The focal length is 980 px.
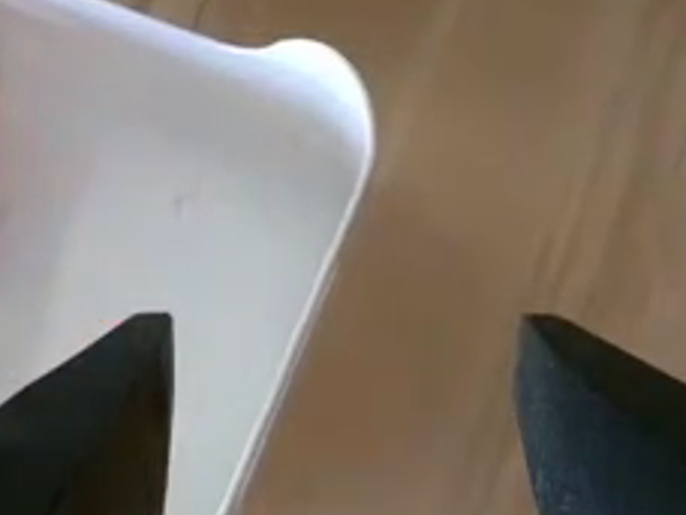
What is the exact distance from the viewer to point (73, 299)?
0.278 m

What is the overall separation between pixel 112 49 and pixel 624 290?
0.158 m

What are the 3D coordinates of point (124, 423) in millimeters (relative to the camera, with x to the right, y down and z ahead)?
(-18, 13, 79)

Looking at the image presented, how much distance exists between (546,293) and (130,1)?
15.0cm

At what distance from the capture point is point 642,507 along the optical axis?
8.3cm

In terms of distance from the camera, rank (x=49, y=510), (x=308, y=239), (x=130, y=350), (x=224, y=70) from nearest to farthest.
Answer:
1. (x=49, y=510)
2. (x=130, y=350)
3. (x=224, y=70)
4. (x=308, y=239)

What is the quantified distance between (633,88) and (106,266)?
156 mm

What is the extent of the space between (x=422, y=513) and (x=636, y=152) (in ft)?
0.370

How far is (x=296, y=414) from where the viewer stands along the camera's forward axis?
27.0cm

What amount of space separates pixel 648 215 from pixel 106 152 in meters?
0.153

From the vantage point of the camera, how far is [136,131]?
28.1 cm

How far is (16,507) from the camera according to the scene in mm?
63

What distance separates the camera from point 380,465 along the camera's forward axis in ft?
0.872

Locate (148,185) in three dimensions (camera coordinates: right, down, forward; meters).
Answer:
(-0.057, -0.021, 0.280)

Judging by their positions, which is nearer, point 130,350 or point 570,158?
point 130,350

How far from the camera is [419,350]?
269 mm

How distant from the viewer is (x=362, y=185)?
0.194 metres

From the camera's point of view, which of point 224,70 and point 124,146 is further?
point 124,146

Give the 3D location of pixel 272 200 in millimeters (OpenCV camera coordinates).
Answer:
(-20, -16, 275)

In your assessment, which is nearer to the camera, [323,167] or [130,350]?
[130,350]

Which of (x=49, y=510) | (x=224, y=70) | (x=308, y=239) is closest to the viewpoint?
(x=49, y=510)

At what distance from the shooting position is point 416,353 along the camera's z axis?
0.269m

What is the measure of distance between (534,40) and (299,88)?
7.7 centimetres
